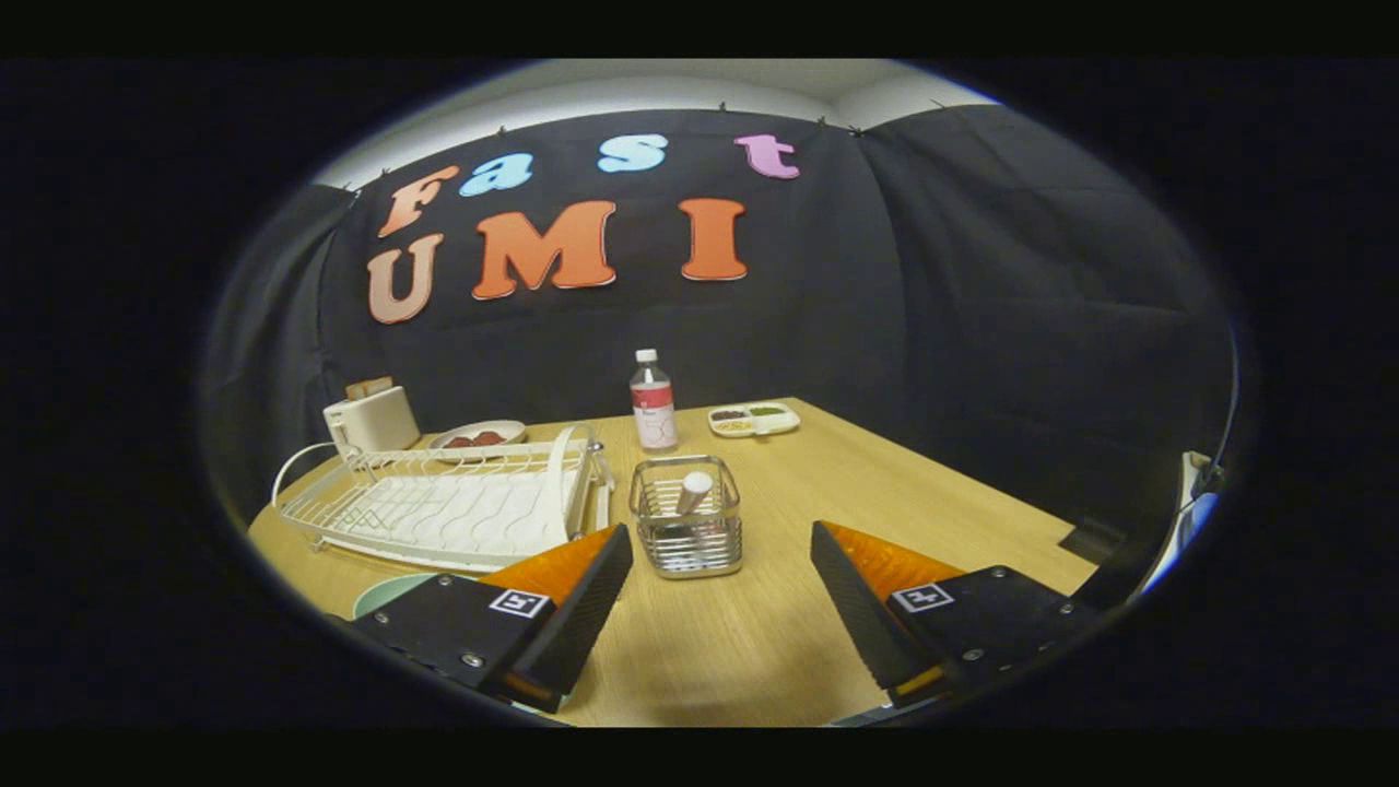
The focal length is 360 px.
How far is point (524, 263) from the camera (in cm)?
66.8
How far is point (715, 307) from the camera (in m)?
0.769
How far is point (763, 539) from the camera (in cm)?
30.8
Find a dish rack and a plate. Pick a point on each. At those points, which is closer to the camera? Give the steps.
Dish rack: pixel (463, 509), depth ≈ 34.4 cm
Plate: pixel (755, 419), depth ≈ 63.0 cm
Depths: 34.4 < 63.0
Answer: dish rack
